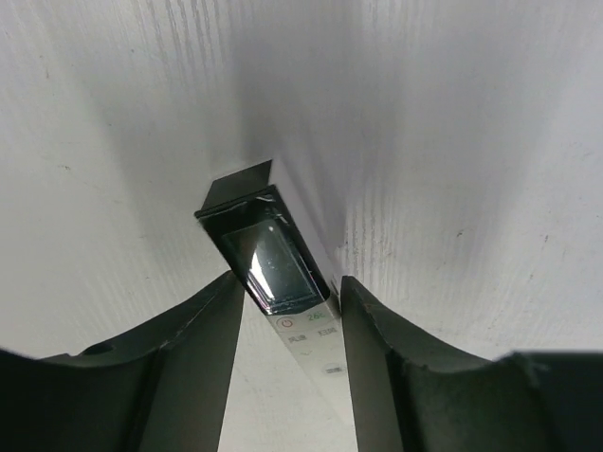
Of the two, the surface at (110,78) and the surface at (91,433), the one nearest the camera is the surface at (91,433).
Measured in 3D, the distance from the surface at (562,234) to the surface at (91,433) is 17.1 cm.
Looking through the camera, the surface at (395,371) is about 6.1 cm away.
Between the surface at (437,109) and the surface at (562,234), the object deeper in the scene is the surface at (562,234).
From the look of it, the surface at (307,39) is 10.8 cm from the camera.
